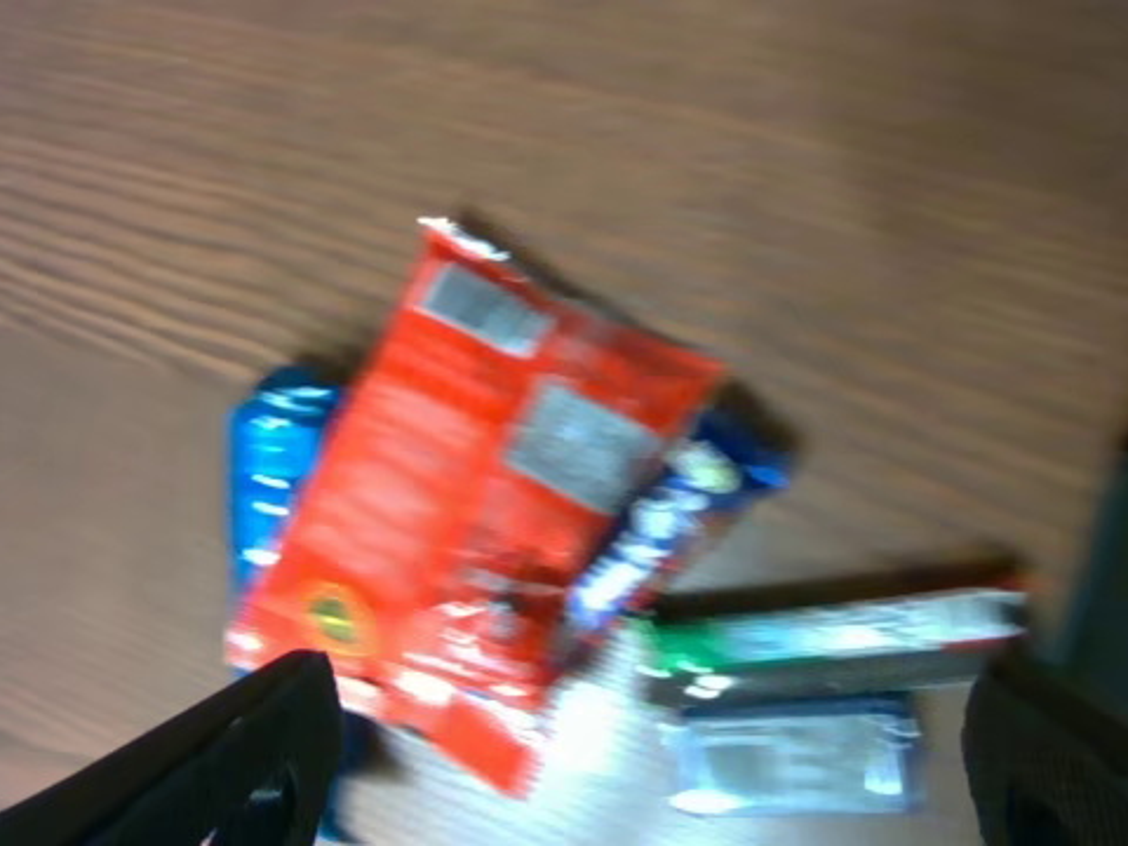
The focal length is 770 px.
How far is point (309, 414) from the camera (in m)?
0.263
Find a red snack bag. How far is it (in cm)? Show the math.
Pixel: (522, 400)
Edge pixels: (374, 715), (570, 301)
Apparent size = √((570 − 374)² + (715 − 301)²) = 458 px
Physical size ≈ 15.6 cm
Depth = focal length × physical size / apparent size = 770 × 15.6 / 458 = 26.2 cm
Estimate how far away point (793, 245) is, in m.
0.259
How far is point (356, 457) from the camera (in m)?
0.256
